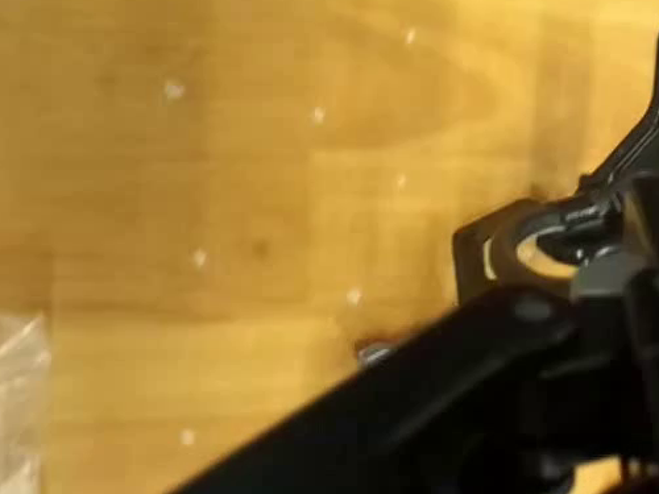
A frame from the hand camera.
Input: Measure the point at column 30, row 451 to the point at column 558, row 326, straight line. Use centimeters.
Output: 35.1
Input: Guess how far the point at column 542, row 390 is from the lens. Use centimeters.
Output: 11.6
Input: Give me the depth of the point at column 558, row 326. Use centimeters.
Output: 11.7
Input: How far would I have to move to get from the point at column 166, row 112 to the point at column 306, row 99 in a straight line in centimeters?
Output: 6.1
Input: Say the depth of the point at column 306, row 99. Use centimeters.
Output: 45.2
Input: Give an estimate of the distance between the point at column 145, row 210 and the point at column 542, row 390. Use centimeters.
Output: 33.6
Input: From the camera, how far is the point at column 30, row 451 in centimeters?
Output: 42.9
